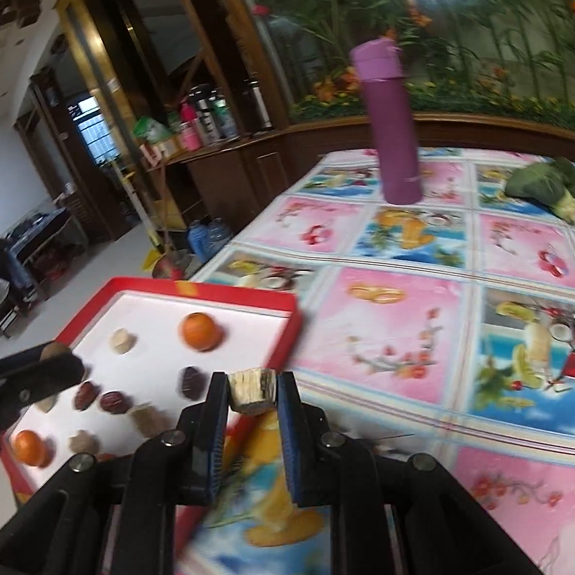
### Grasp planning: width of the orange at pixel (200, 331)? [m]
0.031 m.

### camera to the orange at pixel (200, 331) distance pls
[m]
0.246 m.

